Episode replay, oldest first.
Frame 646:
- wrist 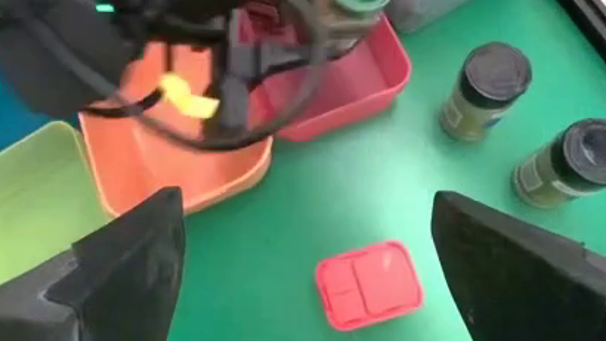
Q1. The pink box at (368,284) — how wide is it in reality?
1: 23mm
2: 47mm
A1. 2

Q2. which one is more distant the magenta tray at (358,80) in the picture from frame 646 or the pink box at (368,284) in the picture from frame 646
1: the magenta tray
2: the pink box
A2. 1

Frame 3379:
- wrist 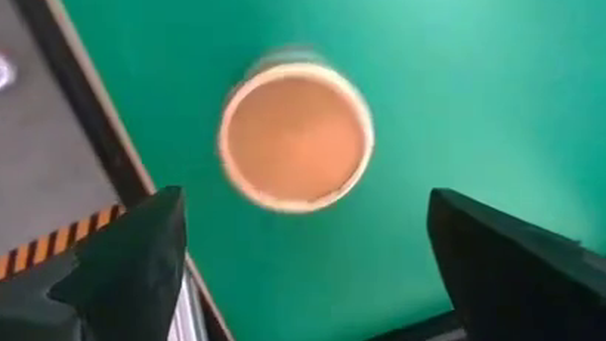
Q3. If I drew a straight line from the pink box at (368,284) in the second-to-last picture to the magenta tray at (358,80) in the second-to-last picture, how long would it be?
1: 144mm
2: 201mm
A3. 2

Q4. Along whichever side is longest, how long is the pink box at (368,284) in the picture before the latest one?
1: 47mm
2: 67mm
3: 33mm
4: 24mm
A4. 2

